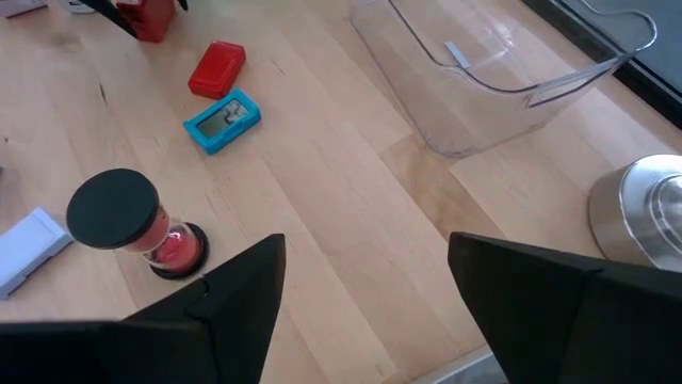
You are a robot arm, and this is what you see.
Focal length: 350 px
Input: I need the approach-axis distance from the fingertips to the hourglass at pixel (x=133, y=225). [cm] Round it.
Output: 7 cm ahead.
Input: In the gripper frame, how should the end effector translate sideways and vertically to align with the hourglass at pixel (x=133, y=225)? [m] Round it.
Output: Move 0.12 m to the left and 0.03 m down.
